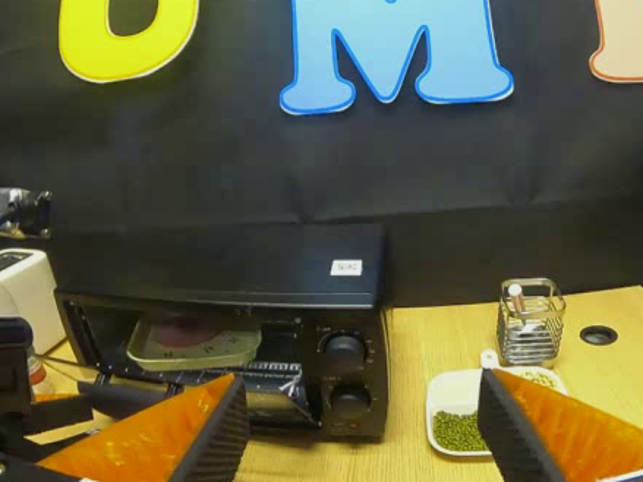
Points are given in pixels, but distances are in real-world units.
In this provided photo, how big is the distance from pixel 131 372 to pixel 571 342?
1.787ft

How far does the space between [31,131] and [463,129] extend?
70.9 cm

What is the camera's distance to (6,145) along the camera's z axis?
0.695m

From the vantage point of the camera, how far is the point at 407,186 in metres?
0.641

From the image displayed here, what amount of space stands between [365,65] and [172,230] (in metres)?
0.403

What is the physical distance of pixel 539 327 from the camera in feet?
1.663

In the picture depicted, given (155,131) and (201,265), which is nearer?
(201,265)

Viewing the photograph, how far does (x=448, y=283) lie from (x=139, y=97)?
0.568 metres

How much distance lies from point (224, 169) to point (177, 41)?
0.229 m

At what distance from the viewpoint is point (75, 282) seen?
449 mm

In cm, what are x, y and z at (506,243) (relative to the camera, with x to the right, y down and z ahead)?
(27.1, 1.0, 65.3)

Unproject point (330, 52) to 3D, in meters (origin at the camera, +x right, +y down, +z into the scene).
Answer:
(0.009, -0.291, 0.590)

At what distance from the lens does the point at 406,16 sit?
1.842ft

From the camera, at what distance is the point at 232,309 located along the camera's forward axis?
402 millimetres

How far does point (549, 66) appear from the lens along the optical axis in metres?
0.560

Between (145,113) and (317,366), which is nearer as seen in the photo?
(317,366)

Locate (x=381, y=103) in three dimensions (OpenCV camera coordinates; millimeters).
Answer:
(81, -212, 607)

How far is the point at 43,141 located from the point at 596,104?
889mm

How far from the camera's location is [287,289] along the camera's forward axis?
0.420 m

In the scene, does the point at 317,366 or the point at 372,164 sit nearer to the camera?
the point at 317,366

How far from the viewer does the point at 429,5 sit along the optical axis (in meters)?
0.552
